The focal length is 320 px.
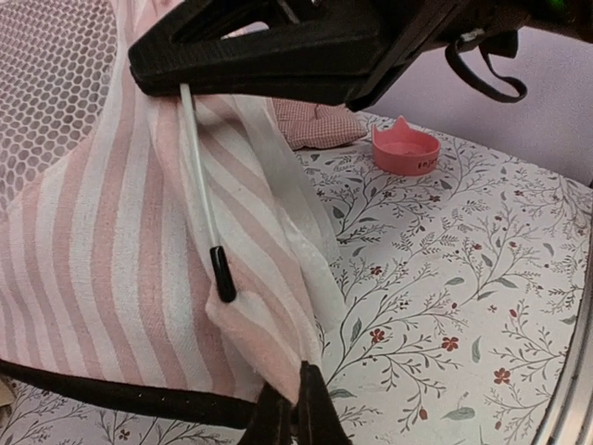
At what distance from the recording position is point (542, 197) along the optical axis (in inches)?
16.55

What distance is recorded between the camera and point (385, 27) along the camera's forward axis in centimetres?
8.0

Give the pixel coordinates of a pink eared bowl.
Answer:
(405, 148)

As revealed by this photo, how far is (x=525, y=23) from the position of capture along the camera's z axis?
0.12m

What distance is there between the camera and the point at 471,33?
11.0cm

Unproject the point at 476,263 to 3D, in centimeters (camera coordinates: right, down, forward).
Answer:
(22.2, 5.5, 33.7)

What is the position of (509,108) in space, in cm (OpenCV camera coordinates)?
(45.7, -23.4, 53.6)

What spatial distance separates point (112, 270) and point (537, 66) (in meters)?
0.72

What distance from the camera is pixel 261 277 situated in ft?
0.30

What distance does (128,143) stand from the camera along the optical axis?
0.356 ft

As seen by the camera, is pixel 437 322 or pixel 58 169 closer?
pixel 58 169

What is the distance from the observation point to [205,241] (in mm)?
91

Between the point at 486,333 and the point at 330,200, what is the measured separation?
0.964 feet

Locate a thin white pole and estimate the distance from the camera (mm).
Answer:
[199,176], 93 mm

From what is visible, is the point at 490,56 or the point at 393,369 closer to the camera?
the point at 393,369

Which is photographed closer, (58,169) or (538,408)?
(58,169)

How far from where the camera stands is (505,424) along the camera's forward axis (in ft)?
0.61

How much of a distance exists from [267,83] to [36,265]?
114 mm

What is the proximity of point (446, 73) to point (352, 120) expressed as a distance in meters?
0.27
